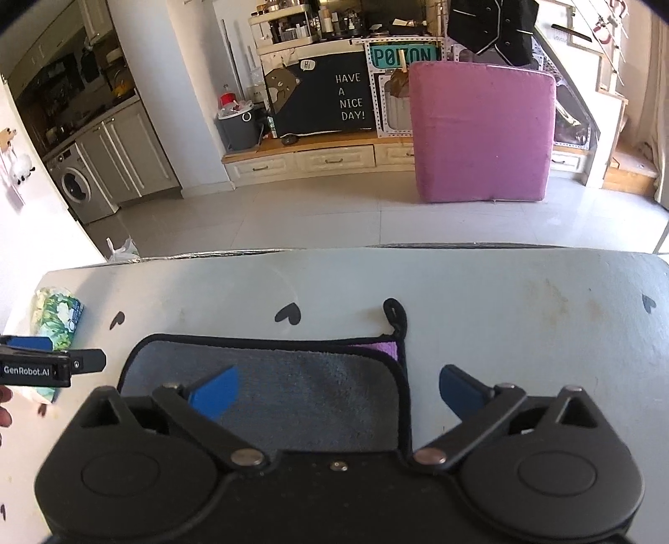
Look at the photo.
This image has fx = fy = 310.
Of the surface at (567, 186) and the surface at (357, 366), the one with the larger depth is the surface at (567, 186).
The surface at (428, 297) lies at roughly 0.3 m from the camera.
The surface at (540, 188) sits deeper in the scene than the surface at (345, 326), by 1.1 m.
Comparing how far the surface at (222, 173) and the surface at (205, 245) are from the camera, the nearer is the surface at (205, 245).
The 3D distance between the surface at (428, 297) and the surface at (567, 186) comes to 2.0 m.
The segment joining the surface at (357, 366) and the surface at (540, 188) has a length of 1.7 m.
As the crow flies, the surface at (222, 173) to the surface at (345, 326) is 2.0 m.
